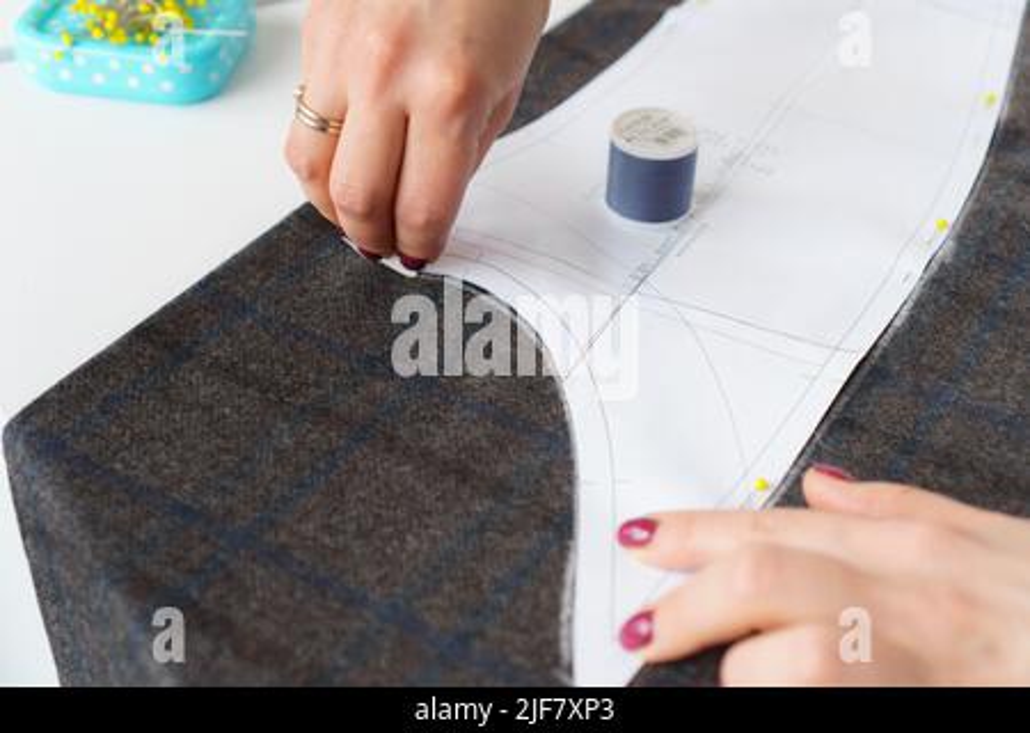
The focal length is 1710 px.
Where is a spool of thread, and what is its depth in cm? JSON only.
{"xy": [653, 166], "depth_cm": 45.8}
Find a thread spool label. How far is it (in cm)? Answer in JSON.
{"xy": [655, 134], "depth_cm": 46.4}
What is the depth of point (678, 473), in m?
0.40
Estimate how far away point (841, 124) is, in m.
0.51
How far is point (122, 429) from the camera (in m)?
0.40
